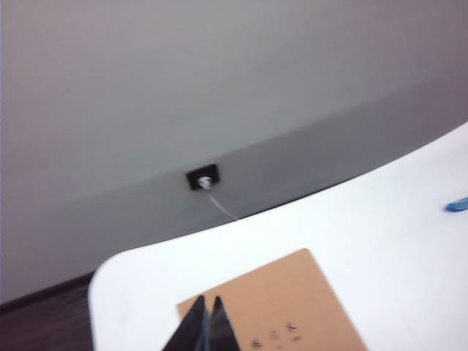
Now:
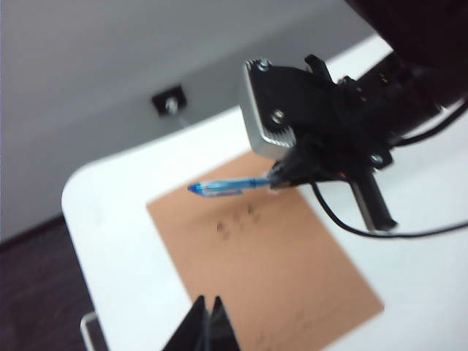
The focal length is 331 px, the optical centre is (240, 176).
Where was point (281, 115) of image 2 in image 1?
moved
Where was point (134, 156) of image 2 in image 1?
[171, 247]
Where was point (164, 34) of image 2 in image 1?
[209, 120]
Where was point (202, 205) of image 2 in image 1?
[236, 314]
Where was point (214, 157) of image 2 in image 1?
[253, 259]
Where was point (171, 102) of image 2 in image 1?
[204, 179]
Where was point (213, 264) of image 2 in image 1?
out of view
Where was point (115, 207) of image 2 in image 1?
[144, 303]
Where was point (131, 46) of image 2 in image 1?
[176, 128]
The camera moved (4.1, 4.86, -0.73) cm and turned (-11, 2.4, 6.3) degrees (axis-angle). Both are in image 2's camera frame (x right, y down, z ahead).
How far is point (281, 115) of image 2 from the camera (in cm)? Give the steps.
In image 1: it moved, so can't triangulate
Depth ≈ 20.9 cm
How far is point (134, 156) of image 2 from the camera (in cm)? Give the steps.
In image 1: (171, 247)
Lens distortion: small
With the camera's turn undone = (171, 247) rotated by (11, -2.4, -6.3) degrees = (163, 191)
Parallax in y = 191 - 156 = 35 px
Pixels from centre = 191 - 176 = 15 px
Depth = (focal length · move down - pixels from centre · move ahead) / parallax = (331 · 4.86 - 15 · (-0.73)) / 35 = (1608.66 - (-10.95)) / 35 = 1619.61 / 35 = 46.3 cm
